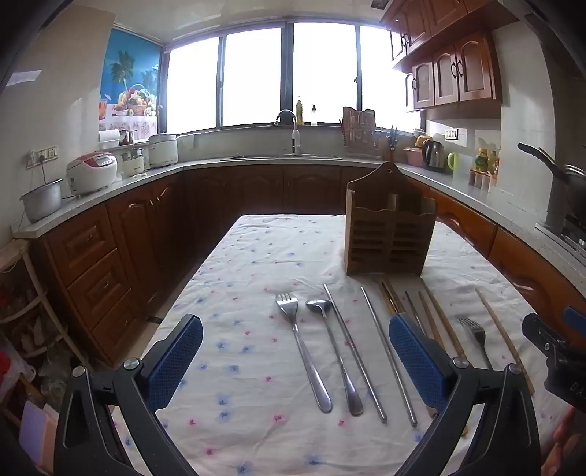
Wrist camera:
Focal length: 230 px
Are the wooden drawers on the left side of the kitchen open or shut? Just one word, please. Shut
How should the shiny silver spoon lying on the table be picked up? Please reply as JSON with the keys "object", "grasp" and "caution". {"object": "silver spoon", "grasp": "pinch across the middle of the handle", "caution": "it is thin and smooth, so close firmly and avoid nudging its neighbours"}
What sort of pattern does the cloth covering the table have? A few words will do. Small scattered flowers on white
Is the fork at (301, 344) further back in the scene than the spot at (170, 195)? No.
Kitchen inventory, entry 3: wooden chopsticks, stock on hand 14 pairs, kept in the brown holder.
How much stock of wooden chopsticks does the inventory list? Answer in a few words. 14 pairs
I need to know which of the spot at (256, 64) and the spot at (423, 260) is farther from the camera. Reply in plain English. Depth comparison of the spot at (256, 64) and the spot at (423, 260): the farther is the spot at (256, 64).
